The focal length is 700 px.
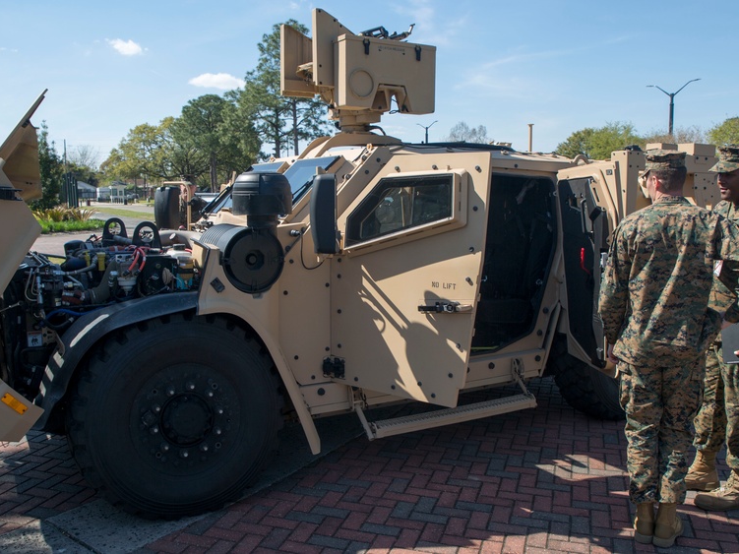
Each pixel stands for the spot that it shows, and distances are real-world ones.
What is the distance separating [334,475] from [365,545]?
92cm

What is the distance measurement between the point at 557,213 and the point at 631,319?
178 centimetres

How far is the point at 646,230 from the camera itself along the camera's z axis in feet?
11.4

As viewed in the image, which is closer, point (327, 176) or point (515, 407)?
point (327, 176)

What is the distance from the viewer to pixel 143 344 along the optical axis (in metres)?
3.69

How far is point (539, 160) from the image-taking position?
4.99 metres

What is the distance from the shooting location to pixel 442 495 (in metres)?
4.19

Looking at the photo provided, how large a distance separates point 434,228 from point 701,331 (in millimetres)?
1519

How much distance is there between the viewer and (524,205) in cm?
547

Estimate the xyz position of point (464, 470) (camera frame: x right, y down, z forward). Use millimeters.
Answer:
(620, 1261, 4563)

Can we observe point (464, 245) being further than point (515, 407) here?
No

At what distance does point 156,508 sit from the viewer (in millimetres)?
3749

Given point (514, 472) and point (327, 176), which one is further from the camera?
point (514, 472)

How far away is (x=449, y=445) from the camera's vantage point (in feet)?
16.5

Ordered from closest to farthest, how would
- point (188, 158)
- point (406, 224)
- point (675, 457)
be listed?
point (675, 457) < point (406, 224) < point (188, 158)

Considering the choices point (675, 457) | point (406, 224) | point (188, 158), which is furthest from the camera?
point (188, 158)

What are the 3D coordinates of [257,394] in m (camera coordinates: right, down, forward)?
(-0.65, 0.68, 4.01)

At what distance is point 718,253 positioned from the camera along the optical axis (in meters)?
3.47

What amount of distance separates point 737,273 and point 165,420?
306 cm

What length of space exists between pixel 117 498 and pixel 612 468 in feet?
10.0

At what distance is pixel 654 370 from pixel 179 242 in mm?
3651

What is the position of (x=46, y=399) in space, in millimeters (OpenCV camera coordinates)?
(-1691, 639, 3611)

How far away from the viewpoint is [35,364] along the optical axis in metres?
3.92
